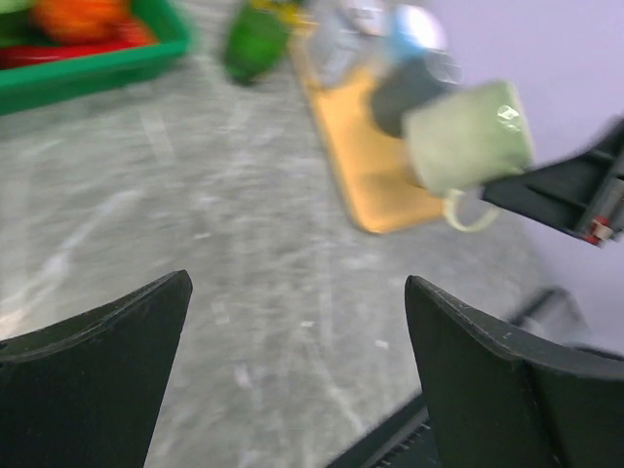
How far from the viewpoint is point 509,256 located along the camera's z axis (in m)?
0.656

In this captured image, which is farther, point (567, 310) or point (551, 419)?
point (567, 310)

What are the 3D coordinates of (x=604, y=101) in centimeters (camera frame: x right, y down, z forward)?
(47.6, -21.8, 61.0)

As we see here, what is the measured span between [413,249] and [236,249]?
26.1 centimetres

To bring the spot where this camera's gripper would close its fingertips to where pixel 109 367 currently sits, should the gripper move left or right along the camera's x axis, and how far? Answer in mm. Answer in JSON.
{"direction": "left", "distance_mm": 43}

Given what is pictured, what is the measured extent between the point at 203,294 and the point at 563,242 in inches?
26.64

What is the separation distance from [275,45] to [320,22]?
0.126 meters

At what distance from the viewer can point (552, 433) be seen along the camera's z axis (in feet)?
0.198

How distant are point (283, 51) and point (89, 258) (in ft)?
0.908

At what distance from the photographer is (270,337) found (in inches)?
14.95

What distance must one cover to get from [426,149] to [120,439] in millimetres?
303

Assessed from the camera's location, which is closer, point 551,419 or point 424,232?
point 551,419

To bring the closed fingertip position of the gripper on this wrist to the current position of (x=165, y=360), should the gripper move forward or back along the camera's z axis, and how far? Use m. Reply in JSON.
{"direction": "back", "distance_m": 0.023}

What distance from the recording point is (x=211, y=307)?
35.6cm

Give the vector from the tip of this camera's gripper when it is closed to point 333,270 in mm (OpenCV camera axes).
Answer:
(33, 22, 295)

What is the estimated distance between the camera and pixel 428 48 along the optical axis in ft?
1.695

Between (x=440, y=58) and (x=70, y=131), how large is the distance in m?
0.429

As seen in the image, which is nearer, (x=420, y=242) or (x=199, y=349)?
(x=199, y=349)

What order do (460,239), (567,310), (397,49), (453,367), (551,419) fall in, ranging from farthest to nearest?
(567,310) > (460,239) > (397,49) > (453,367) > (551,419)

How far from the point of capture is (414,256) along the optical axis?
52.6 centimetres

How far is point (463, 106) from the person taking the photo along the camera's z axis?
315 millimetres

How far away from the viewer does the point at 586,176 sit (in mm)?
289

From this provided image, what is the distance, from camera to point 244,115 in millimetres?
437

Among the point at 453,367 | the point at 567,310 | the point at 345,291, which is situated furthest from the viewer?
the point at 567,310

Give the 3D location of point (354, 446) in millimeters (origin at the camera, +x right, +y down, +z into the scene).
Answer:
(46, 220, 398)

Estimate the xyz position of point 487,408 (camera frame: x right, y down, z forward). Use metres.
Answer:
(0.037, 0.036, 0.079)

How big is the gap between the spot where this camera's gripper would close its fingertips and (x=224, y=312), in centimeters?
23.2
